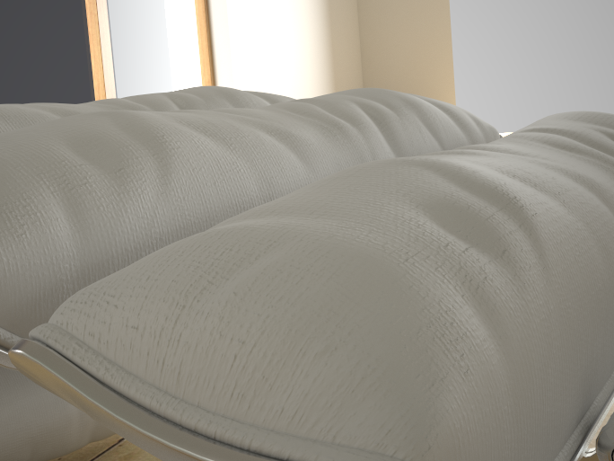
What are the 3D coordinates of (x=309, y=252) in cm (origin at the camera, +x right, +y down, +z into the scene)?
(0, 1, 21)

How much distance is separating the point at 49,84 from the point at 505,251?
342 centimetres

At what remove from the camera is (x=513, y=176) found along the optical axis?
309mm

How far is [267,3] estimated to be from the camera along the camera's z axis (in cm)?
493

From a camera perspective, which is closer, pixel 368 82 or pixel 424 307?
pixel 424 307

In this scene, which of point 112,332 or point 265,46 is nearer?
point 112,332

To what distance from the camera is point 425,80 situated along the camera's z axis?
621 centimetres

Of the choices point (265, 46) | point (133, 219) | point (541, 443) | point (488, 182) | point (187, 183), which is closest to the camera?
point (541, 443)

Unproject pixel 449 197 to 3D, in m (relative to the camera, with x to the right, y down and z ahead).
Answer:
(0.05, -0.01, 0.26)

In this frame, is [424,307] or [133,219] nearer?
[424,307]

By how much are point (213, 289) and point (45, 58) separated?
3431 millimetres

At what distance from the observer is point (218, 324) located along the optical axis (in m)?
0.20

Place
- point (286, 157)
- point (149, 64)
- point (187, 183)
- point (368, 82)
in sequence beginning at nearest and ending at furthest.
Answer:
point (187, 183) → point (286, 157) → point (149, 64) → point (368, 82)

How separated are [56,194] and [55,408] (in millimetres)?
682

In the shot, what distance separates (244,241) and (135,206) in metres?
0.11

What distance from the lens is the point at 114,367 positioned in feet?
0.68

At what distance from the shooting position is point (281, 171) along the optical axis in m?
0.41

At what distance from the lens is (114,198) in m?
0.31

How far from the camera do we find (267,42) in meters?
4.92

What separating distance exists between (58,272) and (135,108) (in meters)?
0.32

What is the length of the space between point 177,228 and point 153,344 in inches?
5.4

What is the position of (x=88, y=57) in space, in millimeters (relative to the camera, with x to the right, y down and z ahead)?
(-1022, -805, 3617)

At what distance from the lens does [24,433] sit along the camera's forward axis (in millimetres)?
891
